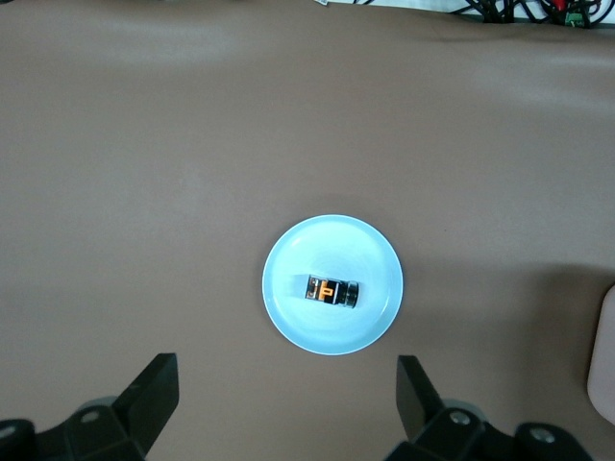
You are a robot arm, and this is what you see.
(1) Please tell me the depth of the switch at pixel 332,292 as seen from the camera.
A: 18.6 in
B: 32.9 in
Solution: A
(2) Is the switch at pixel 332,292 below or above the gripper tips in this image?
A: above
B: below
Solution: A
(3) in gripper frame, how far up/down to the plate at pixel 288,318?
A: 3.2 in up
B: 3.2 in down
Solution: B
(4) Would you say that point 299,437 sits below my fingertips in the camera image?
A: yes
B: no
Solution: A
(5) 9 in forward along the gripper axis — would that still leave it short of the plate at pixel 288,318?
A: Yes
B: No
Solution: A
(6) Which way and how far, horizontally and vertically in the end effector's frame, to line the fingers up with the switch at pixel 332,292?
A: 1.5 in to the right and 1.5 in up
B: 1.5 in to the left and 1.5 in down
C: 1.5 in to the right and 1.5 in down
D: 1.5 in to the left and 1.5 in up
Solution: C
